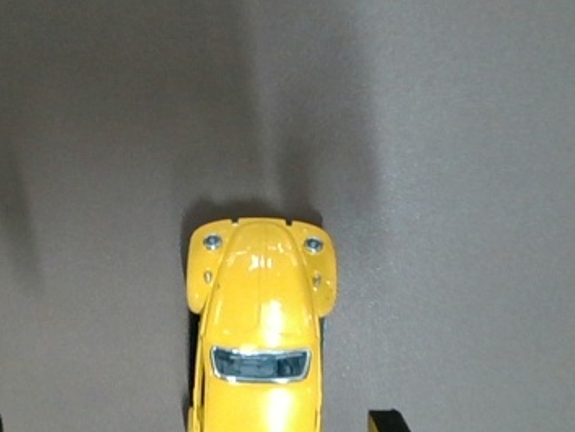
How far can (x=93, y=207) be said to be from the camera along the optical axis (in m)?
0.198

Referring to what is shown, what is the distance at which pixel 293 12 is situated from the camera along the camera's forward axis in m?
0.186

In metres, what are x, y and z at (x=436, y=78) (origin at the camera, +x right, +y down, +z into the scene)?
(0.045, -0.042, 0.195)

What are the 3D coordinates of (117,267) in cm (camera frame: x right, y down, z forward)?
(-5.6, 1.7, 20.5)

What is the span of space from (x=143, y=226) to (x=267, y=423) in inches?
2.84

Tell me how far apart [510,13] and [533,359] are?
117mm

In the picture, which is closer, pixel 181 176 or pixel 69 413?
pixel 181 176

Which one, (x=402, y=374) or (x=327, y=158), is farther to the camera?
(x=402, y=374)

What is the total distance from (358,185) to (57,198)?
0.317 ft

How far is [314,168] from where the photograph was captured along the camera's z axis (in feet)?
0.659

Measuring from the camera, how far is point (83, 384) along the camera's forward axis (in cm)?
21.6

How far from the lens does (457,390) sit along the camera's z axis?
8.97 inches

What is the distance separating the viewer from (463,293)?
21.7 centimetres

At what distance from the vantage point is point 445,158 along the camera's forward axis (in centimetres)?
20.3

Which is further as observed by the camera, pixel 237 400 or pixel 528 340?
pixel 528 340

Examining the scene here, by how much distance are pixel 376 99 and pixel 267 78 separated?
0.034 m

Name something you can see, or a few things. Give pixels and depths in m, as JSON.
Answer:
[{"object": "car", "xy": [255, 359], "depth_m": 0.186}]

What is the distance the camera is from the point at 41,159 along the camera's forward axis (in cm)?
19.2
